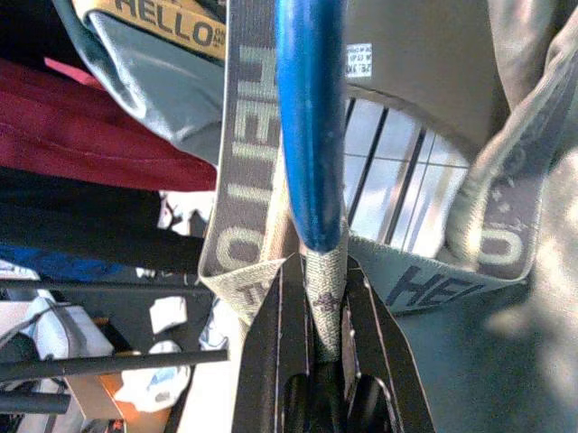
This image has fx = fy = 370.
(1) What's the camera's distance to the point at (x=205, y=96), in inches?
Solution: ~13.6in
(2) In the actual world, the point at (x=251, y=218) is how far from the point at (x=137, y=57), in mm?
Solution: ~253mm
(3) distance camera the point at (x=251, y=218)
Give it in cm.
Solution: ~12.7cm
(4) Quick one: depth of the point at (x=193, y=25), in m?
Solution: ~0.327m
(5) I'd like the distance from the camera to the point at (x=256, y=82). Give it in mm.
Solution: ~134mm
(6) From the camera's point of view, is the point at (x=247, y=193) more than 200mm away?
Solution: no
